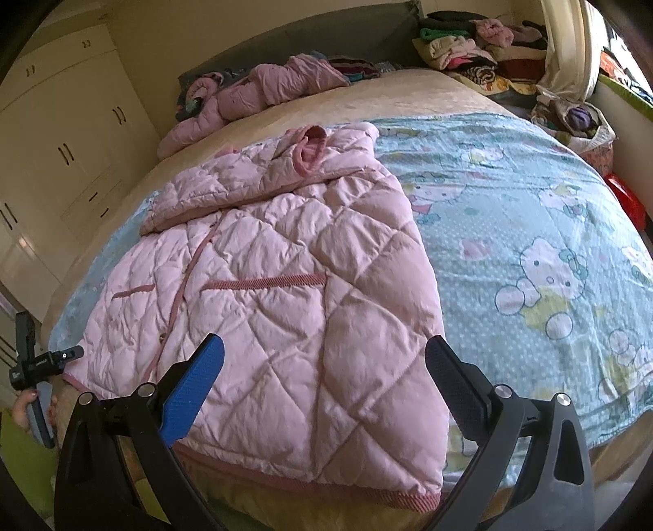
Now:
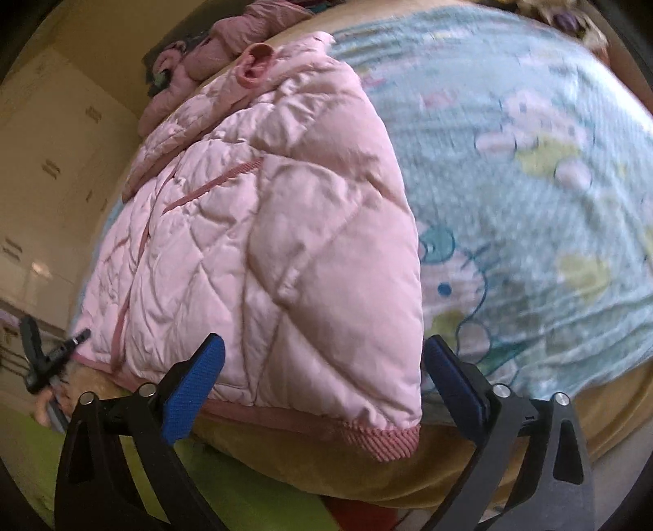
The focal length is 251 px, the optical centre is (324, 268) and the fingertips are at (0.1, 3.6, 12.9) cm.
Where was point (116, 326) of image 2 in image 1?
[135, 375]
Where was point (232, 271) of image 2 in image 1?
[307, 383]
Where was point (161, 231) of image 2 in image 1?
[210, 309]
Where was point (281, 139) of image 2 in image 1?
[349, 266]
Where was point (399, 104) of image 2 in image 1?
[443, 247]
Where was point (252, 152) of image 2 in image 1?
[314, 264]
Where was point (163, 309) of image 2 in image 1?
[221, 393]
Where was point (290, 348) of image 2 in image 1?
[368, 451]
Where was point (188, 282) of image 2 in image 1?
[254, 378]
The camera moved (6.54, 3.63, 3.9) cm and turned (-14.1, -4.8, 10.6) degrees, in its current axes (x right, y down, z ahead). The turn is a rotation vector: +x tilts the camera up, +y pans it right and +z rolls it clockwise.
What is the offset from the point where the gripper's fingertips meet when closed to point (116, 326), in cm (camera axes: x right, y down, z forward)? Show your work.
In image 1: (135, 375)
Lens distortion: too large to triangulate
Estimated depth ≈ 20.4 cm
Right of the camera ≈ -23.4 cm
Down from the camera ≈ 6.5 cm
Offset = (right, down, depth) − fingertips = (-23.4, 6.5, 20.4) − (0.1, 3.6, 12.9) = (-23.5, 2.9, 7.5) cm
Between the fingers? no
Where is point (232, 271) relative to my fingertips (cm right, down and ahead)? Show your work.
In image 1: (307, 383)
Lens distortion: small
Without the rotation = (307, 383) rotated by (14.1, 4.8, -10.6) degrees = (343, 314)
Parallax in x = 343 − 232 = 111 px
Pixels from centre = 343 − 324 = 19 px
Depth = (focal length × move right − pixels from centre × move ahead) / parallax = (251 × 6.54 − 19 × 3.9) / 111 = (1641.54 − 74.1) / 111 = 1567.44 / 111 = 14.1 cm
Right of the camera ≈ -5.4 cm
Down from the camera ≈ 0.2 cm
Offset = (right, down, depth) − fingertips = (-5.4, 0.2, 14.1) − (0.1, 3.6, 12.9) = (-5.5, -3.4, 1.2) cm
Between the fingers? no
